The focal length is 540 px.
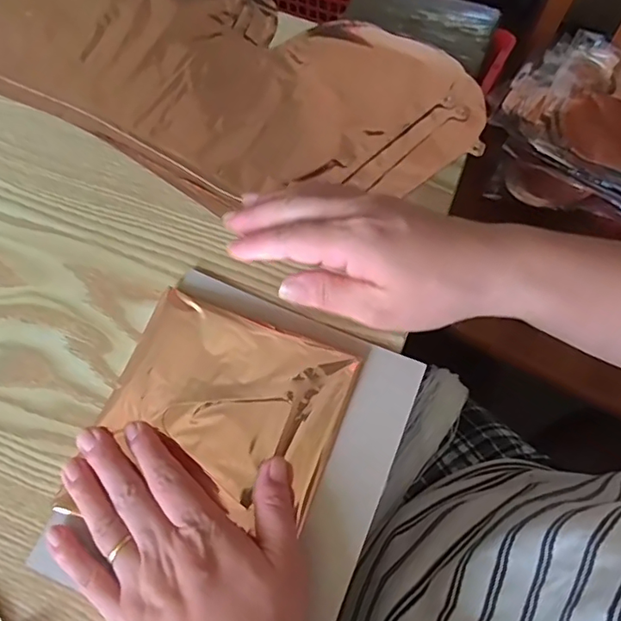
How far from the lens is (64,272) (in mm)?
355

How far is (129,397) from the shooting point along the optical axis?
1.063 ft

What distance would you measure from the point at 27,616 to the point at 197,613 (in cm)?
10.3

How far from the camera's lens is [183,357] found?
33.1cm

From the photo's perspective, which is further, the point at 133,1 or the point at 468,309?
the point at 133,1

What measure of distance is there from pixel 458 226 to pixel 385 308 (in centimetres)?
5.8

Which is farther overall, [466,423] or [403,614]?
[466,423]

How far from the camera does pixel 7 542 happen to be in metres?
0.290

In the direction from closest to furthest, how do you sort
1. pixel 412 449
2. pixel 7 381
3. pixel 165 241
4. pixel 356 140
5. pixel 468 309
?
pixel 468 309, pixel 7 381, pixel 165 241, pixel 356 140, pixel 412 449

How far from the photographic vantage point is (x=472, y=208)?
789mm

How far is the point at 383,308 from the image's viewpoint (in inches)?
11.03

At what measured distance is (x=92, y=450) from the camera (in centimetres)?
29.9

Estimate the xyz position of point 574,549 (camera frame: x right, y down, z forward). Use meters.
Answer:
(0.133, 0.121, 0.273)

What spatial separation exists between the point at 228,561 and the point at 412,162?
0.291m

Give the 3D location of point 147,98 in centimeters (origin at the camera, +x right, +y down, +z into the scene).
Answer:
(-12.4, -16.1, 41.5)

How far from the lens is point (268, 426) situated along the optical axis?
31.9 cm

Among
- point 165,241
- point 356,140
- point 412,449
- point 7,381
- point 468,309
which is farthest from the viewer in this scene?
point 412,449

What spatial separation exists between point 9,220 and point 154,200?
0.320 feet

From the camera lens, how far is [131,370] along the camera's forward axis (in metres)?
0.332

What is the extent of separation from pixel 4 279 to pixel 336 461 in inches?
9.57

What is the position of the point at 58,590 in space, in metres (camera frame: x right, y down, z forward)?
(-0.135, 0.150, 0.284)

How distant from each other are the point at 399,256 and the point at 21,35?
1.199 ft

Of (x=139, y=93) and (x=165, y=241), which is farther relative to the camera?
(x=139, y=93)
